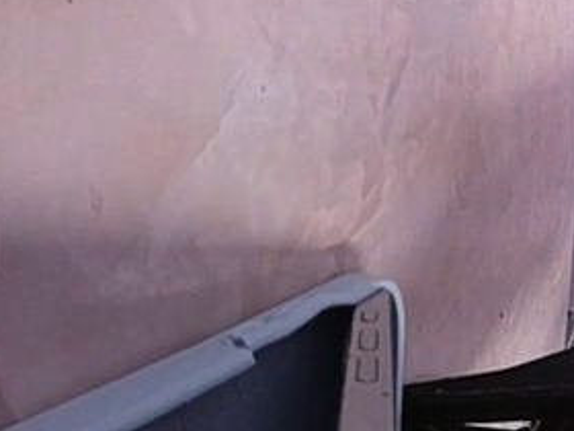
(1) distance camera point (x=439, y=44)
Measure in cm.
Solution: Its depth is about 21.2 cm.
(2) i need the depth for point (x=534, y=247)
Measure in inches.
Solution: 14.7 in from the camera.
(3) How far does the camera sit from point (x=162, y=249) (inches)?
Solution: Its depth is about 4.3 in.
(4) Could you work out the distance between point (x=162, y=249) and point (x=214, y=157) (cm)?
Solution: About 1.9 cm.
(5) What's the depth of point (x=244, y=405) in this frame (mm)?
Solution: It's 119 mm away.
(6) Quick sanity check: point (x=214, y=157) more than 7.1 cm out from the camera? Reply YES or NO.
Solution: YES
